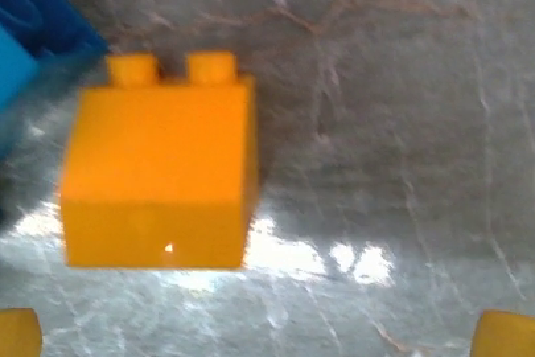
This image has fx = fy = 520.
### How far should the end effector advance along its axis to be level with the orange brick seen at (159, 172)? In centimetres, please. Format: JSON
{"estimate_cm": 0.8}

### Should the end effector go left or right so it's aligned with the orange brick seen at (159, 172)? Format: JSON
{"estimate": "left"}

